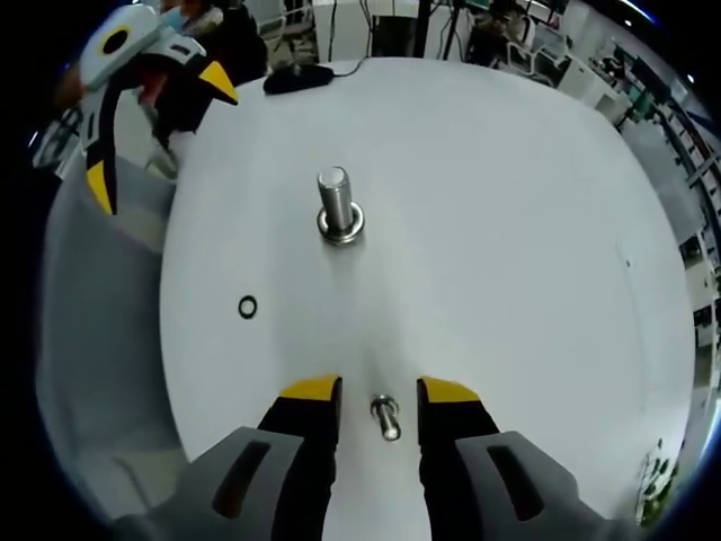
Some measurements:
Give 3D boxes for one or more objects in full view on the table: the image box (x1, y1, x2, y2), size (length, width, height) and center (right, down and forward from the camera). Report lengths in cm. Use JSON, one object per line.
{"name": "large silver bolt", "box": [317, 167, 365, 245], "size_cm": [3.5, 2.4, 6.8], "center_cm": [-1.4, -3.8, 16.2]}

